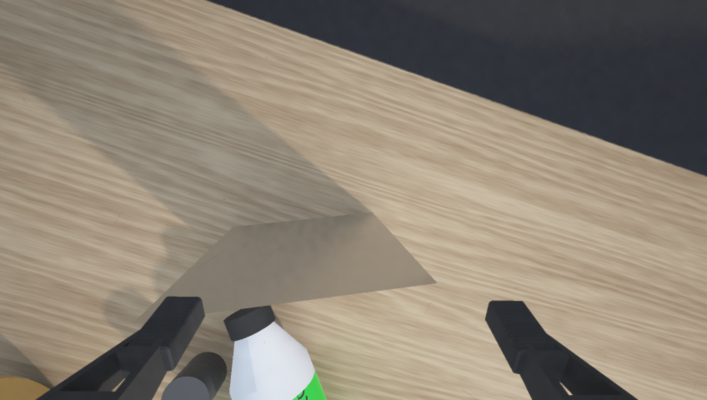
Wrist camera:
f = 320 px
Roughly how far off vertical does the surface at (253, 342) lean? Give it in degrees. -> 64 deg
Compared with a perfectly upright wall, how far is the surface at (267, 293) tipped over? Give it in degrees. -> 13 deg
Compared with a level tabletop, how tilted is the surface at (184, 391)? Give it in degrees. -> 0 deg
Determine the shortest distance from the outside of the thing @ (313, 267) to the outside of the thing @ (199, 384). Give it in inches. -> 2.5 in
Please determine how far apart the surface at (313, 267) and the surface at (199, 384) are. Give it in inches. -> 4.9 in
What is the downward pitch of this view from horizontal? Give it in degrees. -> 83 deg
